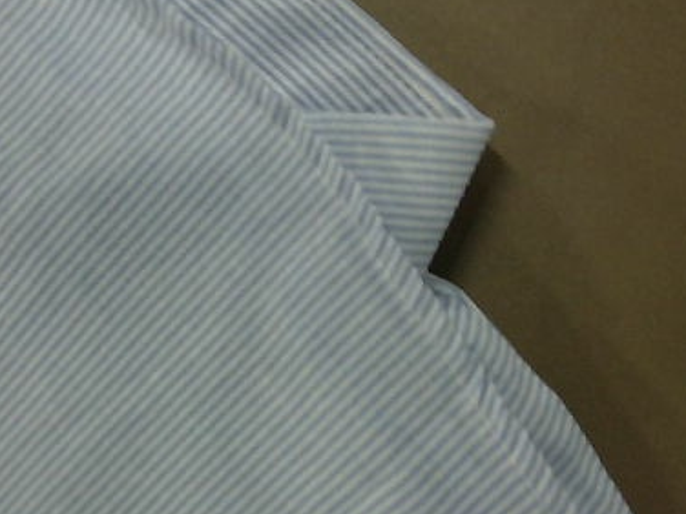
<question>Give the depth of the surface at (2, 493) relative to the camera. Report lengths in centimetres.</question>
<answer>20.0</answer>
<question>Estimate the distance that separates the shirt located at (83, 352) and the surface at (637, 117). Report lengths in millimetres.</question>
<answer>137</answer>
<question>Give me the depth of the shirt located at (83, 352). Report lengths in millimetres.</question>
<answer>197</answer>
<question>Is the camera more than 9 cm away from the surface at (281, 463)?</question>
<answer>Yes.</answer>
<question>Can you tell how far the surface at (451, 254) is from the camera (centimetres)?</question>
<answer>19.3</answer>
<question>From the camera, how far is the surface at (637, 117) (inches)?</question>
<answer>7.3</answer>
